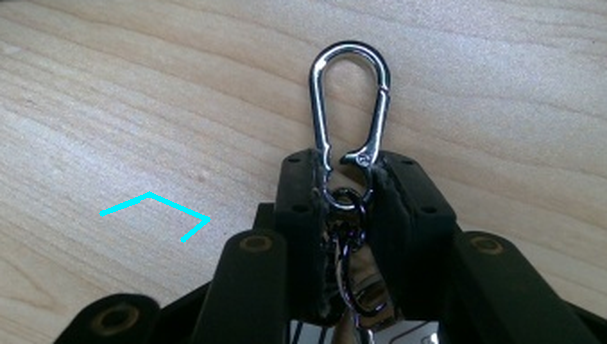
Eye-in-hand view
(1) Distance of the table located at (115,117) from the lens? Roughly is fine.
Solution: It's about 11 centimetres away.
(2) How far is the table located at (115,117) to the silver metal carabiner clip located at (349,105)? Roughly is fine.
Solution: roughly 7 centimetres
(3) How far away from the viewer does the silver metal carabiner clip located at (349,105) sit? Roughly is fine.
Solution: 11 centimetres or so.
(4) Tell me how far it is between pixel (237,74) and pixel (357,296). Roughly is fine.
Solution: 7 centimetres
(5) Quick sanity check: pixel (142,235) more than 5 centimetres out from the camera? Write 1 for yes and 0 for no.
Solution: 1
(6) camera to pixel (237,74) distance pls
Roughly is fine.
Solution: 11 centimetres from the camera.
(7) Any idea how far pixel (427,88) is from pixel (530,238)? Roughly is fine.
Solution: Straight line: 5 centimetres.
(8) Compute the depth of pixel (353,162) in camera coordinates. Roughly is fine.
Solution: Estimated at 9 centimetres.
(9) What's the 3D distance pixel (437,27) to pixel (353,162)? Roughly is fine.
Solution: Approximately 5 centimetres.
